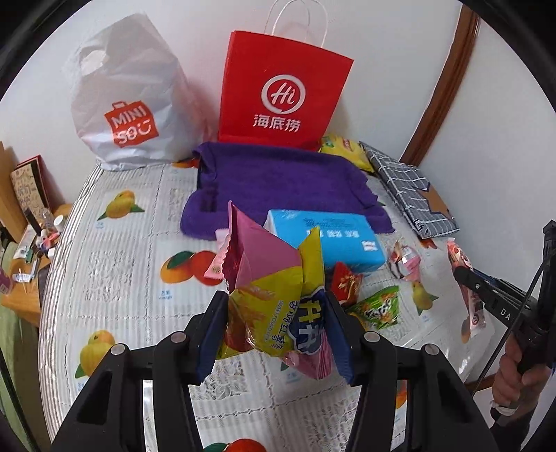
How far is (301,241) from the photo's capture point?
9.62 inches

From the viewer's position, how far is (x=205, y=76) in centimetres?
35.3

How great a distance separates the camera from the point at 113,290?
0.207 meters

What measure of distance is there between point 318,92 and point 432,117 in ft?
1.686

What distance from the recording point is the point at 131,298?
0.686 ft

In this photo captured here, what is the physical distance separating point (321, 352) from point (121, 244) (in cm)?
28.7

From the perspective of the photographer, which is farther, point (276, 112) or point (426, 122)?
point (426, 122)

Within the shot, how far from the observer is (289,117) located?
1.244 feet

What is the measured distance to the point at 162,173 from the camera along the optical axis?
350 millimetres

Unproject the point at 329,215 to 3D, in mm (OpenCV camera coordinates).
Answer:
(76, -36, 285)

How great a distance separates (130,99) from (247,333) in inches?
14.28

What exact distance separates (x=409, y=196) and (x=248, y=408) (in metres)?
0.576

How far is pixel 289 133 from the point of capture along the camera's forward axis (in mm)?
408

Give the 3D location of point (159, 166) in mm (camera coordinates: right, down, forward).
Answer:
(-227, -149, 361)

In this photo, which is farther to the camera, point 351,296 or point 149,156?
point 149,156

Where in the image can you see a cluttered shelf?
(31, 236)

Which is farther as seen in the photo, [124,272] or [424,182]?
[424,182]

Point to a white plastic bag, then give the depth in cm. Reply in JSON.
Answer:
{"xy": [129, 104], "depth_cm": 22.9}

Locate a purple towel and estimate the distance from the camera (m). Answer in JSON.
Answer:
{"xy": [278, 180], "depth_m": 0.402}

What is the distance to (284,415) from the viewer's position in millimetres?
171
